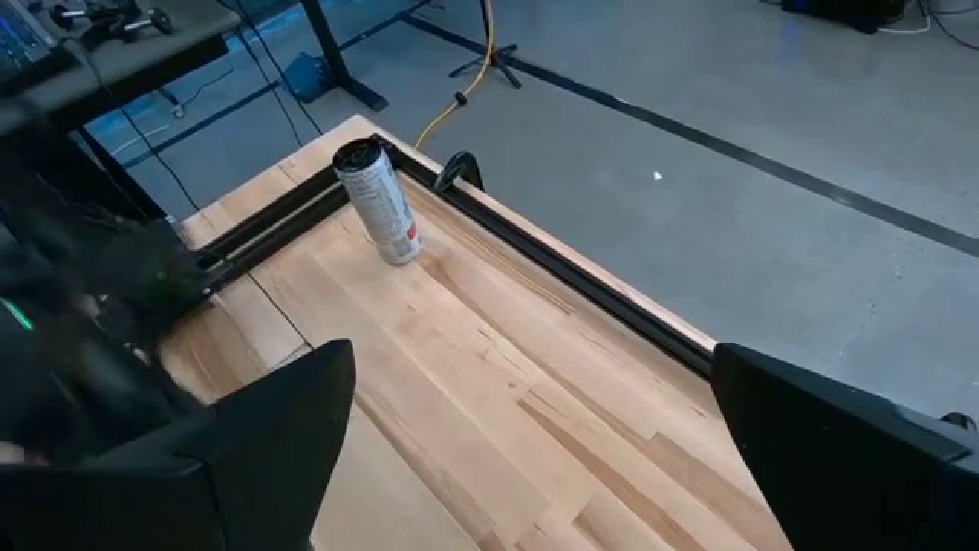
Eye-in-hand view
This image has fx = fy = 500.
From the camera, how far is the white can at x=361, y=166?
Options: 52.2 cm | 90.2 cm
52.2 cm
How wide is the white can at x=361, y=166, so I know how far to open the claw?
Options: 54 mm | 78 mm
54 mm
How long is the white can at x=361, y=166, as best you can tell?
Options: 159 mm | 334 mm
159 mm
